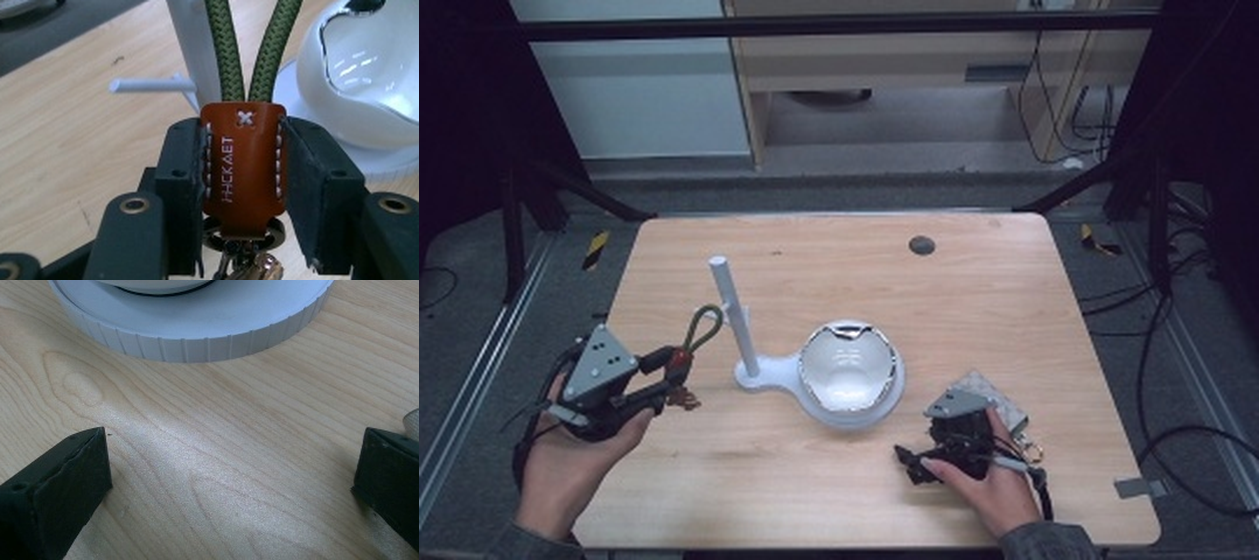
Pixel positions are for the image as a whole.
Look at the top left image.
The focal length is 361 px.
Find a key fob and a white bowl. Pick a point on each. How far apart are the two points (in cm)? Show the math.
Key fob: at (242, 170), depth ≈ 10.0 cm
White bowl: at (393, 60), depth ≈ 32.0 cm
Gap across the image ≈ 17.2 cm
Depth gap = 32.0 - 10.0 = 22.0 cm
Total distance = sqrt(gap across the image^2 + depth gap^2) = sqrt(17.2^2 + 22.0^2) = 27.9 cm
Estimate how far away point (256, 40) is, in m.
0.450
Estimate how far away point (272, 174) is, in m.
0.103
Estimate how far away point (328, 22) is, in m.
0.275
